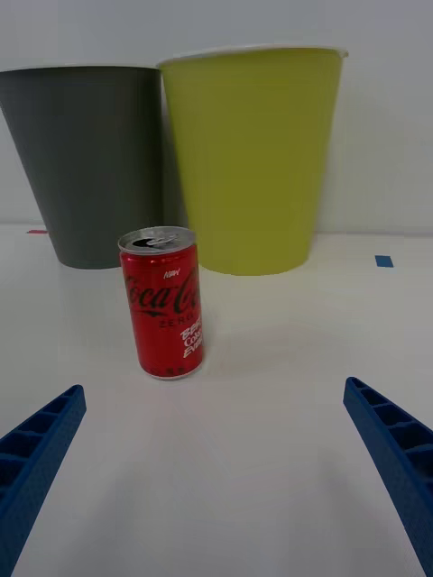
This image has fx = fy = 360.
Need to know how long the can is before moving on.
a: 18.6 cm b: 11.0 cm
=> b
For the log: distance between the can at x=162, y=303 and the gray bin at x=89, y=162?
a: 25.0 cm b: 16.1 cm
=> a
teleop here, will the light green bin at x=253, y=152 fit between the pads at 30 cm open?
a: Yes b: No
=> a
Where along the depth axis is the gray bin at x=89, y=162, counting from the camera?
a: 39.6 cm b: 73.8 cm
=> a
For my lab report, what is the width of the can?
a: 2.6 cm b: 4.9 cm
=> b
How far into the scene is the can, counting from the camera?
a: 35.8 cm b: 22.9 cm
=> b
